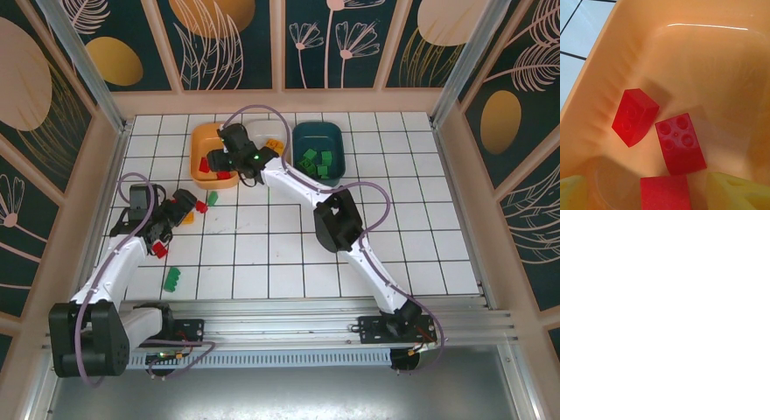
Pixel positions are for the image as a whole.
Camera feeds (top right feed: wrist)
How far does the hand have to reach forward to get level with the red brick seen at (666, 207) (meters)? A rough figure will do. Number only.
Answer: 0.04
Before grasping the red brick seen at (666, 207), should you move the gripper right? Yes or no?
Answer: yes
